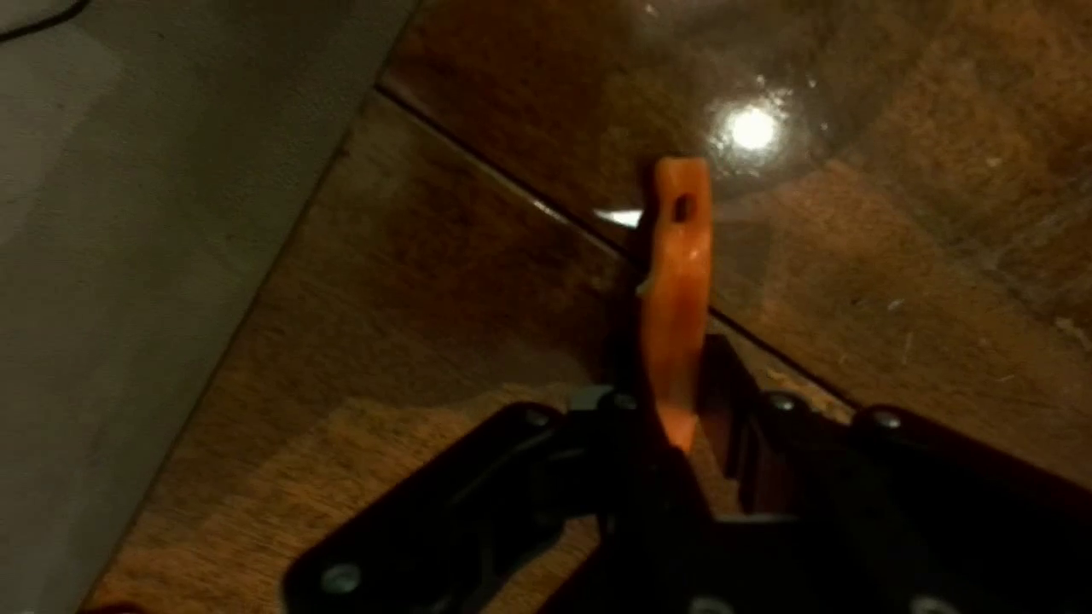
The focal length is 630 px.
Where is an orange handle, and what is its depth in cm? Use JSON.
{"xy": [679, 273], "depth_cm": 14.8}
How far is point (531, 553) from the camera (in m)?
0.117
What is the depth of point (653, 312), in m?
0.152
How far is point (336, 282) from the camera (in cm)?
15.0
